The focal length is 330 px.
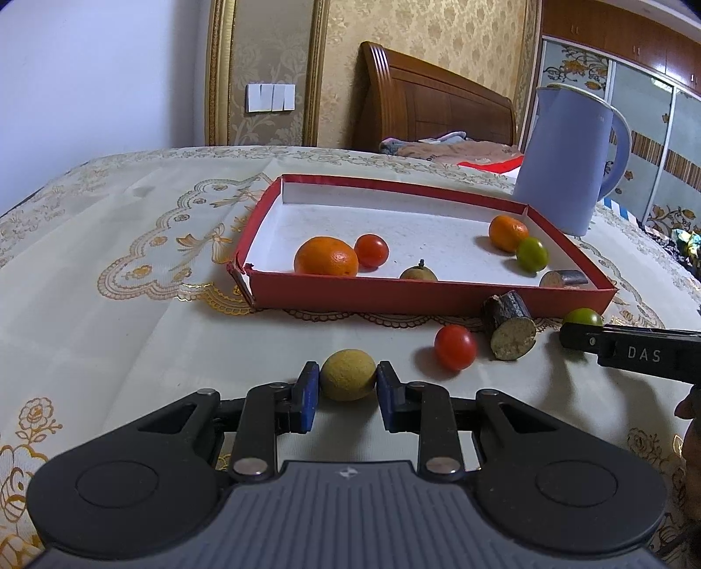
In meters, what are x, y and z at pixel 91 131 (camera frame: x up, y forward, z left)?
(0.422, 0.589, 0.676)

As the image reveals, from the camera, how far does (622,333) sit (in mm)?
130

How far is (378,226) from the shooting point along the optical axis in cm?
33.5

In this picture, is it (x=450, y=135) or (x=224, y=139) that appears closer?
(x=224, y=139)

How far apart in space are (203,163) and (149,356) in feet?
1.451

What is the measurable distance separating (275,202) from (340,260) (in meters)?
0.147

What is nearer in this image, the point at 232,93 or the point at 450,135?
the point at 232,93

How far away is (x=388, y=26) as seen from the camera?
105.3 centimetres

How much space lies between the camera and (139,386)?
0.476 feet

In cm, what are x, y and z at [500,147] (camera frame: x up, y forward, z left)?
(85.8, 167.6, -92.3)

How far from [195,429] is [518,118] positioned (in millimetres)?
3228

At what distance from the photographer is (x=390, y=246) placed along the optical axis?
0.302 metres

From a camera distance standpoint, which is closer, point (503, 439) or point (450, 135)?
point (503, 439)

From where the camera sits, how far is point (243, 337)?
190 mm

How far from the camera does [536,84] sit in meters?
2.567

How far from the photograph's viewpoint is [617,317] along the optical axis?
0.821 ft

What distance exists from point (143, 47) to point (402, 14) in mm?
1103

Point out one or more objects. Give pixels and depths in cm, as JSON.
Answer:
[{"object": "small yellow-brown fruit", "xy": [348, 379], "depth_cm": 14.2}, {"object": "red tray", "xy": [421, 299], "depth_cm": 21.0}, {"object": "red tomato", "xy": [456, 347], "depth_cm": 17.9}, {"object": "cane stub", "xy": [508, 327], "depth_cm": 18.6}]
